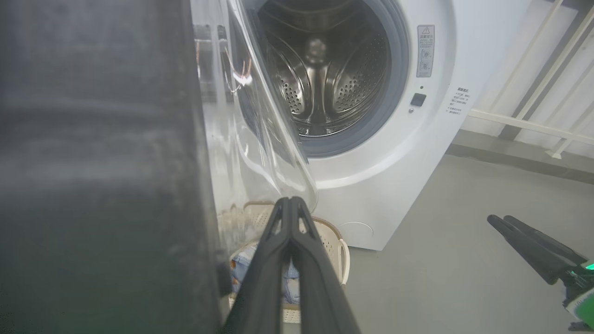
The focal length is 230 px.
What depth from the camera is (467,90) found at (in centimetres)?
38.2

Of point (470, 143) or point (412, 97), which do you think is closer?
point (412, 97)

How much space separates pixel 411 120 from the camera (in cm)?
43.9

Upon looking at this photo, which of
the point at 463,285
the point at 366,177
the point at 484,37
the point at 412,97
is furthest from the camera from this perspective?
the point at 463,285

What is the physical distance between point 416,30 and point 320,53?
0.31m

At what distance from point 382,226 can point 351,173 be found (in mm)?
192

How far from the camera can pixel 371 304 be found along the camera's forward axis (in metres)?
0.56

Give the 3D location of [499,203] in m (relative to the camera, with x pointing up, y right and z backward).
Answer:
(-0.174, 0.845, -0.934)

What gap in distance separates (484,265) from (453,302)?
0.667ft

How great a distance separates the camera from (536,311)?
585 millimetres

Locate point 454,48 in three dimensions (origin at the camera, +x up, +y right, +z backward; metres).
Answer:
(0.176, 0.245, -0.350)

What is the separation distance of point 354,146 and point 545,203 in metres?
1.12

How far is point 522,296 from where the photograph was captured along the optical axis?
0.62 meters

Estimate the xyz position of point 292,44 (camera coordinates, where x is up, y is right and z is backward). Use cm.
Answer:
(32.0, -1.1, -62.6)

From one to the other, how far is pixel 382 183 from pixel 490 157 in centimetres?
110.0

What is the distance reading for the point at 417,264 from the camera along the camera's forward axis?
66.4cm

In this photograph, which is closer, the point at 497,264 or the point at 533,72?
the point at 497,264

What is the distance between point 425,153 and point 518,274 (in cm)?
59.4

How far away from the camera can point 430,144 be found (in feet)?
1.47

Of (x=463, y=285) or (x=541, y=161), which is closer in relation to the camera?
(x=463, y=285)

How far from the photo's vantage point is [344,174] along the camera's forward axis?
53.2cm

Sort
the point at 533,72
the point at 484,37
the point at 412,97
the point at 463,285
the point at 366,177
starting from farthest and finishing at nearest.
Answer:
the point at 533,72 → the point at 463,285 → the point at 366,177 → the point at 412,97 → the point at 484,37

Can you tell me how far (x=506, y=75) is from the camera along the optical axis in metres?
1.13
